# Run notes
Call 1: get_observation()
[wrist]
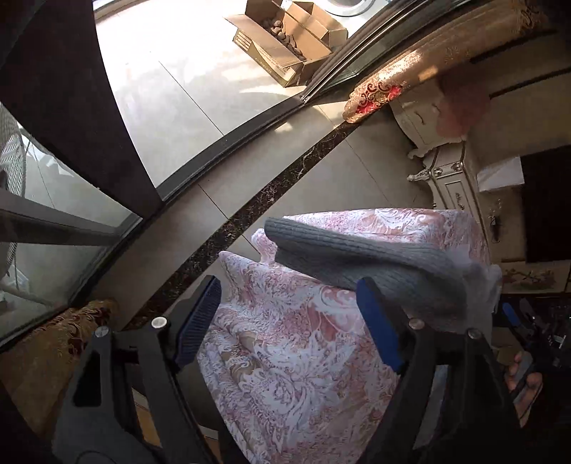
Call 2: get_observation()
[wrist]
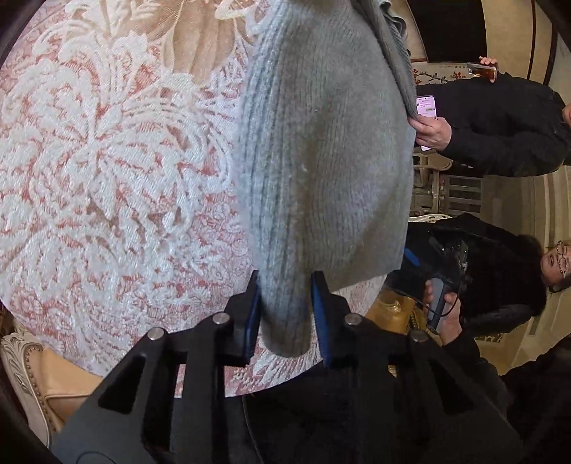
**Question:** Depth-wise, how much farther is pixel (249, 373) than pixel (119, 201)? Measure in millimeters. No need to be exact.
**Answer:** 67 mm

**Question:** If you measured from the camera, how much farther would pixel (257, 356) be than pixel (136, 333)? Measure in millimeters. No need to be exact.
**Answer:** 65 mm

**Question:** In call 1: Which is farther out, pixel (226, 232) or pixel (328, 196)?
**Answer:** pixel (328, 196)

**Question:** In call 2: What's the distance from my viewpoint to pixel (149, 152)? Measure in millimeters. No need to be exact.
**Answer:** 70 mm

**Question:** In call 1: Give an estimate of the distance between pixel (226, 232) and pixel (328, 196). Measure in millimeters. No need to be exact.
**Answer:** 521 mm

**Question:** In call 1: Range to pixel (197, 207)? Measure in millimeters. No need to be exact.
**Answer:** 796 mm

